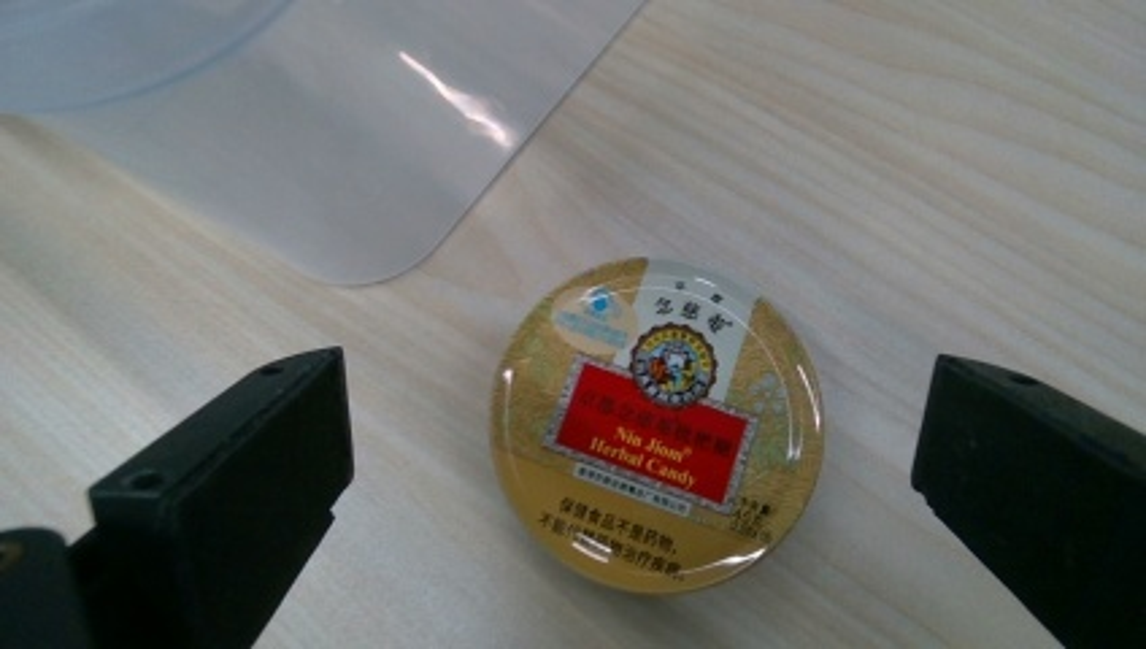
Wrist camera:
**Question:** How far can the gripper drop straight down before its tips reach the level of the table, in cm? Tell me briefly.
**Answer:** The tips are 3.6cm up.

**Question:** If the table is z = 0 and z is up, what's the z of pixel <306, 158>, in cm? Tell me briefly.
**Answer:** It's 0.0cm up.

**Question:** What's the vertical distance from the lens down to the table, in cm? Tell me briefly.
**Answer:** The camera is at 14.8cm.

